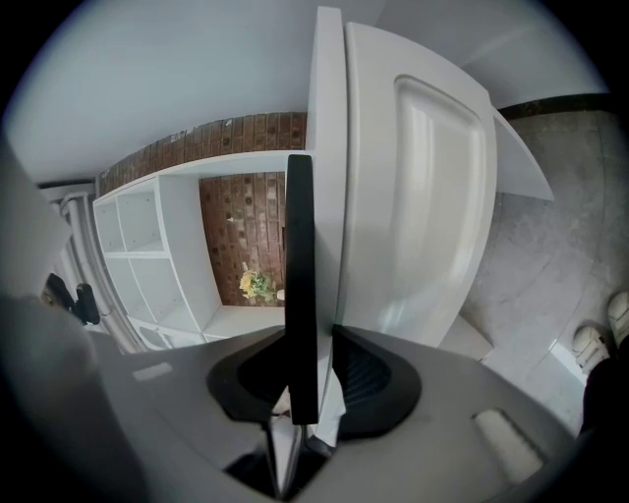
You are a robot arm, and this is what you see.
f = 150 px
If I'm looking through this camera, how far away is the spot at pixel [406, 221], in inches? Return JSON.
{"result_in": 3.8}
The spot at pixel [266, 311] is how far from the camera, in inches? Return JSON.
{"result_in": 29.4}
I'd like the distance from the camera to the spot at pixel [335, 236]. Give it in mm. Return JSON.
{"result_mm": 94}
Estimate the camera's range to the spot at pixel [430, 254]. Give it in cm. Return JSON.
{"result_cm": 10.2}
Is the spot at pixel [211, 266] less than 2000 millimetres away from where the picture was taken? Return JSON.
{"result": true}
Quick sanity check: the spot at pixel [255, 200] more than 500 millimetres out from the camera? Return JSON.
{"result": true}
